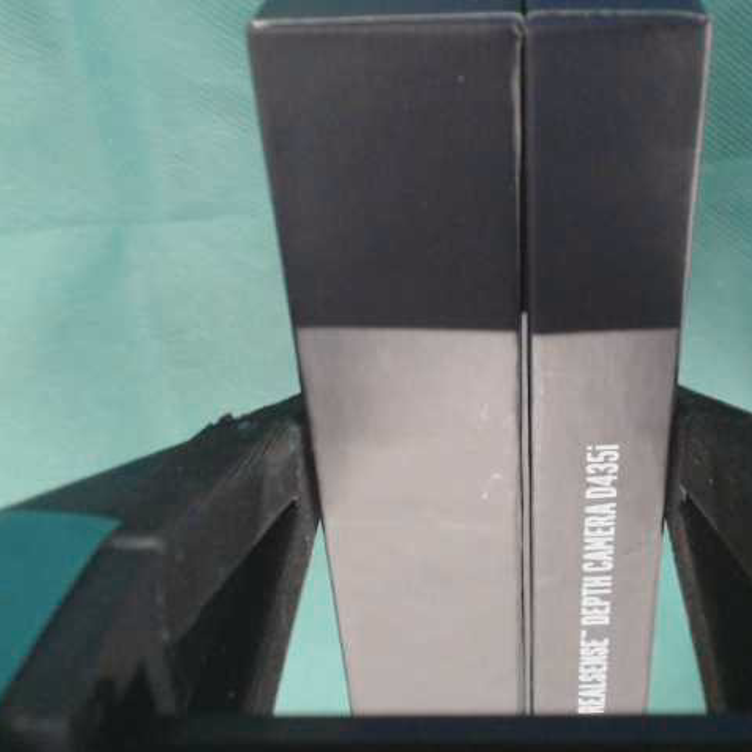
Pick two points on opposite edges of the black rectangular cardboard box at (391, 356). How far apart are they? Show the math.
Actual span ≈ 3.2 cm
Endpoints: (298, 357), (520, 356)
Span in pixels = √((520 - 298)² + (357 - 356)²) = 222 px
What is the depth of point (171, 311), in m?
0.246
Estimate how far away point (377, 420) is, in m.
0.148
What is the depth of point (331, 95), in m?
0.123
